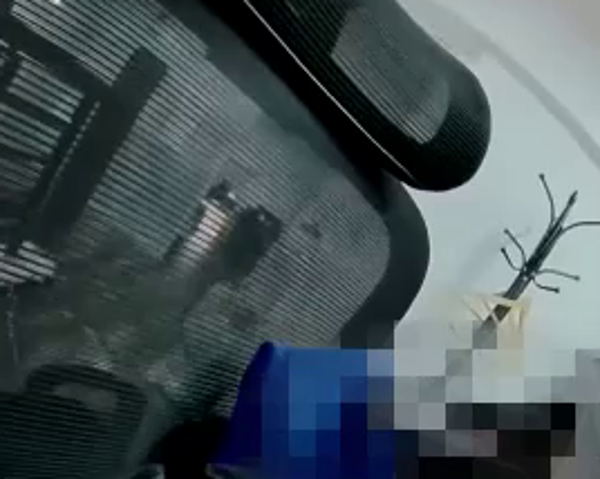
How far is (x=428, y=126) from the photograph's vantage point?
0.32 metres

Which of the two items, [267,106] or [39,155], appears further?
[267,106]

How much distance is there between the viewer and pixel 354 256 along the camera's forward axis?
355 millimetres

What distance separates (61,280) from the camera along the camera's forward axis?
0.16m

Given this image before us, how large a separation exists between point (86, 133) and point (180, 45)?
78 mm

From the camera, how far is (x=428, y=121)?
12.54 inches

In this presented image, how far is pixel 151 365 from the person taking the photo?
0.21m

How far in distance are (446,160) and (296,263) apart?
170mm

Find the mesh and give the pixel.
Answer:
(27, 189)

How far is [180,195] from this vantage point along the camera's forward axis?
206 millimetres

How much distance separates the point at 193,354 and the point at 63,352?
101mm

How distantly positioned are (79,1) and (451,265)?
1.52m

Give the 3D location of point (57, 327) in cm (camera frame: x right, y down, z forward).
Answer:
(-14.0, 4.9, 15.8)

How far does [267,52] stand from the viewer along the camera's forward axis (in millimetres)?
226

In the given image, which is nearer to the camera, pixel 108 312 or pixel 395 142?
pixel 108 312

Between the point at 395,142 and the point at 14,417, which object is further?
the point at 395,142

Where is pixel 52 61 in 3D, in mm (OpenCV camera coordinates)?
(-114, -97, 135)

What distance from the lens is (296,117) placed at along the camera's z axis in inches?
10.21
